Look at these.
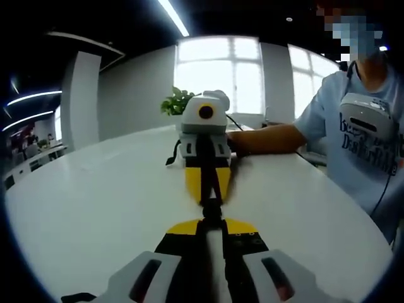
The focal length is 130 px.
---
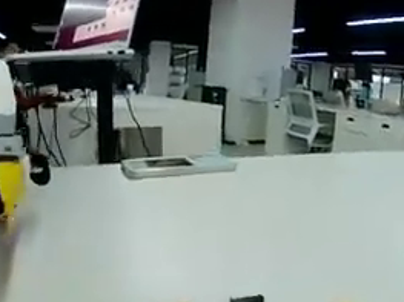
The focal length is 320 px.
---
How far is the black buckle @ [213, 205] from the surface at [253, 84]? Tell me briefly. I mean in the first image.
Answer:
About 2.277 m apart.
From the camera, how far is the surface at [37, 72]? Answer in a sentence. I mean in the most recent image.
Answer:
It's roughly 0.511 m from the lens.
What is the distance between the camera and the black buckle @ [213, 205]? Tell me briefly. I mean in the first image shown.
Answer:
About 0.133 m.
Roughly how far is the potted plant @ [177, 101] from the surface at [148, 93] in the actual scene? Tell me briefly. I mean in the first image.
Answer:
roughly 1.623 m
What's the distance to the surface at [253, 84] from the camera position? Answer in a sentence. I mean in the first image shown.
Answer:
I'd estimate 1.867 m.
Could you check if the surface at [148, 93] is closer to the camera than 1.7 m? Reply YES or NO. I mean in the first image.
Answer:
NO.
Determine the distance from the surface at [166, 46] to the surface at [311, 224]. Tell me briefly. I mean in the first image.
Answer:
2.906 m or so.
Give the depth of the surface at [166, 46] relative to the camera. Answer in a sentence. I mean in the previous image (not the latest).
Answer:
That's 1.791 m.
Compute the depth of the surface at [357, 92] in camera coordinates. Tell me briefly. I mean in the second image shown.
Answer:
4.367 m from the camera.
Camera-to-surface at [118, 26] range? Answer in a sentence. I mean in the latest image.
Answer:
It's 0.603 m away.
